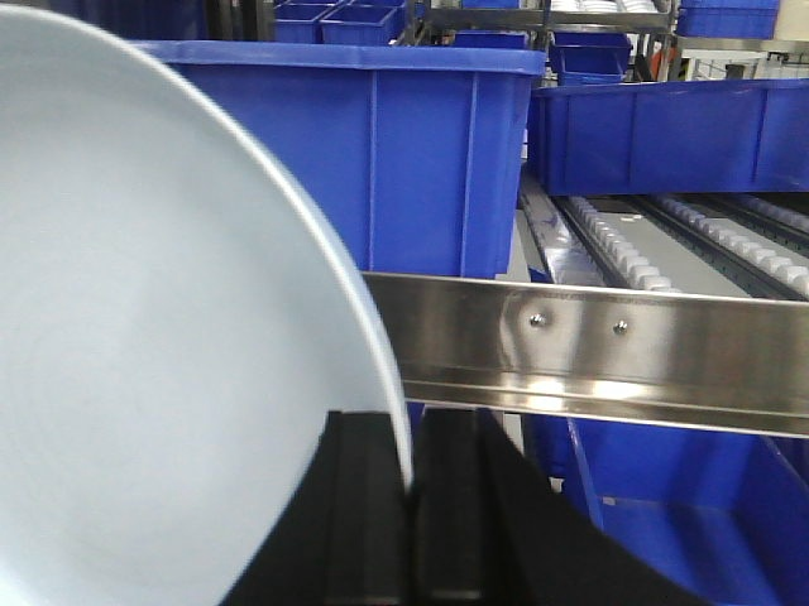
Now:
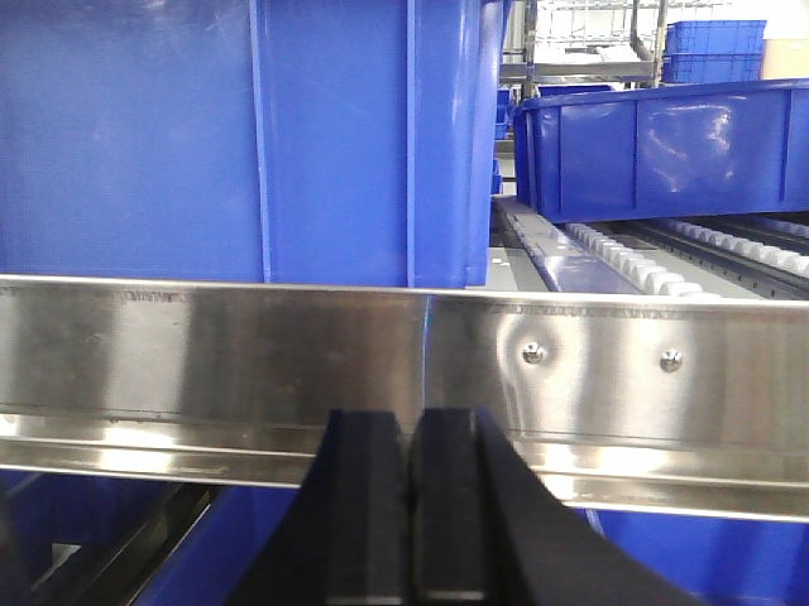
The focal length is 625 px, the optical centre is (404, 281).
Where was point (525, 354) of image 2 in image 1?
[531, 321]
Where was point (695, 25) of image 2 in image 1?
out of view
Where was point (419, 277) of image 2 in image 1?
[467, 269]
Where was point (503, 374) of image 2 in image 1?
[515, 333]
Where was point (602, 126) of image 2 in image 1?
[605, 113]
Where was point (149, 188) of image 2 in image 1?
hidden
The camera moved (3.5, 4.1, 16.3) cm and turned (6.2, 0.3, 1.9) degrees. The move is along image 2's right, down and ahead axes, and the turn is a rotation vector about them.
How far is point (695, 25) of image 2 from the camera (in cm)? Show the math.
Match in image 1: out of view, so can't triangulate
Estimated depth ≈ 241.9 cm
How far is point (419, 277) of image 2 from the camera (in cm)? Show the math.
Match in image 1: (467, 269)
Lens distortion: small
Without the rotation = (467, 269) rotated by (-6.2, -0.3, -1.9) degrees = (465, 335)
Parallax in y = 335 - 277 = 58 px
Pixels from centre = 335 - 281 = 54 px
Depth = (focal length · move down - pixels from centre · move ahead) / parallax = (625 · 4.1 - 54 · 16.3) / 58 = (2562.5 - 880.2) / 58 = 1682.3 / 58 = 29.0 cm
